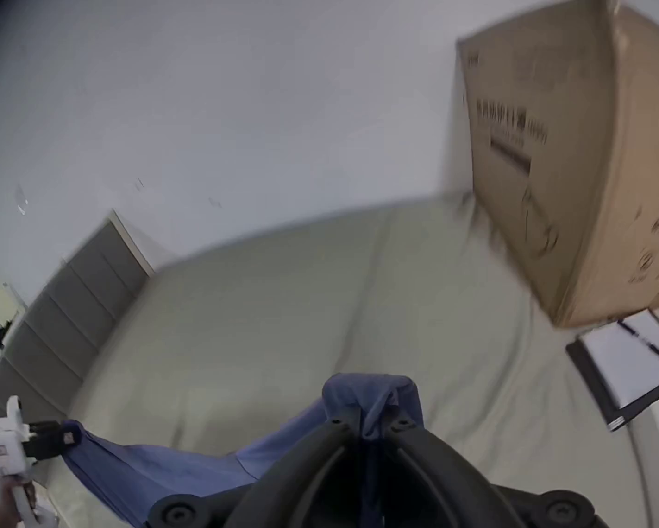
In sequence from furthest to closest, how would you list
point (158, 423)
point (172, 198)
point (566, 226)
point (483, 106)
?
point (172, 198), point (483, 106), point (158, 423), point (566, 226)

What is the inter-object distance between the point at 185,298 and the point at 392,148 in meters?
0.828

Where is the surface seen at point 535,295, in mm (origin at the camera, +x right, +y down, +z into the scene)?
(393, 49, 397)

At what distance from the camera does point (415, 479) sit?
54 millimetres

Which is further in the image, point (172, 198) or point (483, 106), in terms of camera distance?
point (172, 198)

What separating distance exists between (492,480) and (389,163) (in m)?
0.852

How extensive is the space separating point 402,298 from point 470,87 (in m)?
0.629

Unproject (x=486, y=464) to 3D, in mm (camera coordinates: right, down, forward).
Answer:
(189, 248, 221)

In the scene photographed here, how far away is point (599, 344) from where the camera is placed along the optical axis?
25.5 cm

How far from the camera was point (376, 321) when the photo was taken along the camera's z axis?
47.4cm

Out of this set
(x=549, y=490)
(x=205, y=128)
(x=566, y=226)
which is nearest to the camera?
(x=549, y=490)

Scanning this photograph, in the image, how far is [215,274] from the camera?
2.828ft

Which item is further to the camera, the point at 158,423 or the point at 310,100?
the point at 310,100

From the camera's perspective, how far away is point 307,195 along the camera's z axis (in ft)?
3.020

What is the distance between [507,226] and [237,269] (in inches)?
31.10

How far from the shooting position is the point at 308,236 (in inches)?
33.13

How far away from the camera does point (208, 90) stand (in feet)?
2.349

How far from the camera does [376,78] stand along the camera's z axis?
65.3 cm

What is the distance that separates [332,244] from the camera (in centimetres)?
75.8

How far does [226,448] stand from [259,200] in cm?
81.0

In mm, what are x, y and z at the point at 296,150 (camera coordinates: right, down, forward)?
(-117, -373, 828)

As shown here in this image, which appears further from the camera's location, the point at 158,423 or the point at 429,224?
the point at 429,224

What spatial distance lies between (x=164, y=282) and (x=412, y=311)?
40.31 inches
